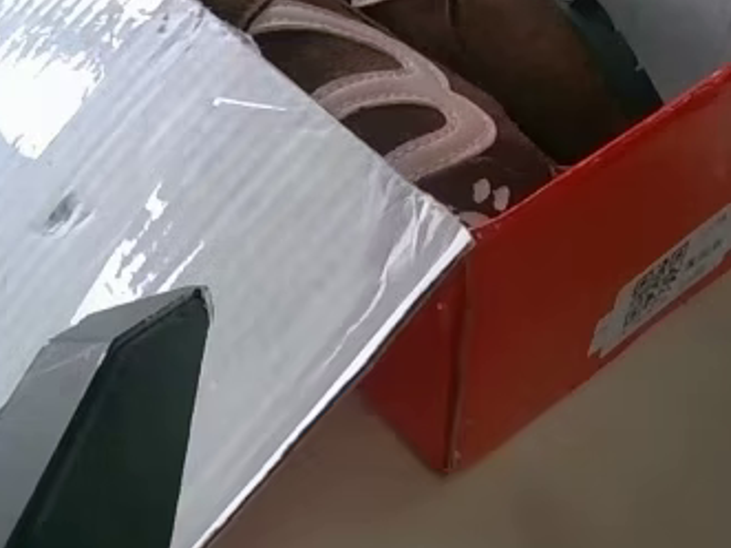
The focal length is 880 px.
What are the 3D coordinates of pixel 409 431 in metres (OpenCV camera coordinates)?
(0.010, 0.036, 0.198)

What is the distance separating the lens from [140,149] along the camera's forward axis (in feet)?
0.542

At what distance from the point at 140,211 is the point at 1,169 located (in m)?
0.040

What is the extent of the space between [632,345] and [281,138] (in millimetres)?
115

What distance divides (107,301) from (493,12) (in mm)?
124

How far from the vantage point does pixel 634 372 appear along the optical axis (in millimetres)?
215

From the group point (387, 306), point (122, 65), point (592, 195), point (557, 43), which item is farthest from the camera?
point (557, 43)

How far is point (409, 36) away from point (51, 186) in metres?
0.104

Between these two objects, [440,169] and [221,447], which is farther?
[440,169]

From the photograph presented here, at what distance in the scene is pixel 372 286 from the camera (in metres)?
0.133

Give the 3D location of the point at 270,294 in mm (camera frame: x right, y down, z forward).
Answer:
(-15, 3, 141)

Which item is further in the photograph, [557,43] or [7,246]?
[557,43]

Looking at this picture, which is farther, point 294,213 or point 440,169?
point 440,169

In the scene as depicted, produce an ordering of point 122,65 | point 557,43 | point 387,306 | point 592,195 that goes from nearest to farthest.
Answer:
point 387,306 → point 592,195 → point 122,65 → point 557,43

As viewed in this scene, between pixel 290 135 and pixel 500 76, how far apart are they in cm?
8.9

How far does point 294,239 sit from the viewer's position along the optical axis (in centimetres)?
14.3

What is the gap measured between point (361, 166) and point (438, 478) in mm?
88

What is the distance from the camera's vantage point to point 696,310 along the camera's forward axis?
8.86 inches

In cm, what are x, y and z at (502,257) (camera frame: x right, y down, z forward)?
(2.3, -0.3, 14.3)

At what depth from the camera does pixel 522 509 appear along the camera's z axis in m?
0.193

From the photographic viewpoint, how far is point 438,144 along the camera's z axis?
0.600ft

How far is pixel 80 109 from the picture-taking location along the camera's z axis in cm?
17.7

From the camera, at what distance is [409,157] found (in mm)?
180
